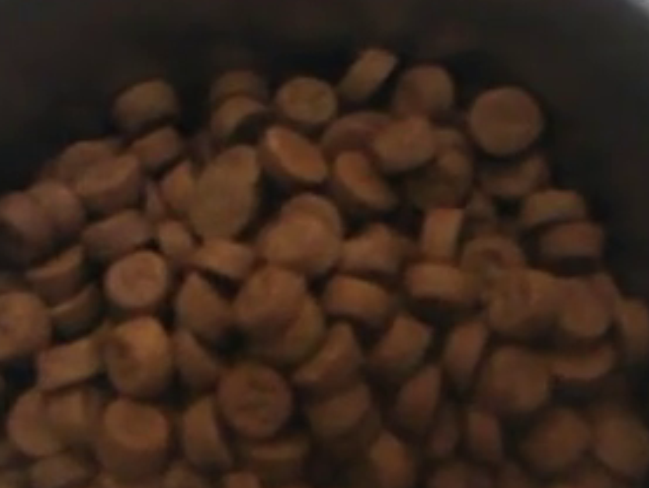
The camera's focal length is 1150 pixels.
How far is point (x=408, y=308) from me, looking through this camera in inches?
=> 4.7 in
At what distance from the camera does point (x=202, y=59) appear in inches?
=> 5.3 in
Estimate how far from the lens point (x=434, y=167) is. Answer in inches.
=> 5.0 in
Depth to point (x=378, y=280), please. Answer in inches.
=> 4.7 in
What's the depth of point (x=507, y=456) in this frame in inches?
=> 4.7 in
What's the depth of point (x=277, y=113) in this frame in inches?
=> 5.2 in
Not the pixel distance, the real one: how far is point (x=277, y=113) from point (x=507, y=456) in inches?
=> 1.8 in
